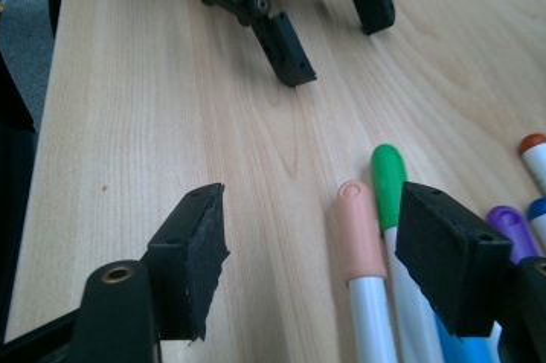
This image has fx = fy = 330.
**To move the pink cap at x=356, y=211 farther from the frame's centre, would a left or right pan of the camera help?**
left

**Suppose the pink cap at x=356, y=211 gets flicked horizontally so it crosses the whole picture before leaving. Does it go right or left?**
left

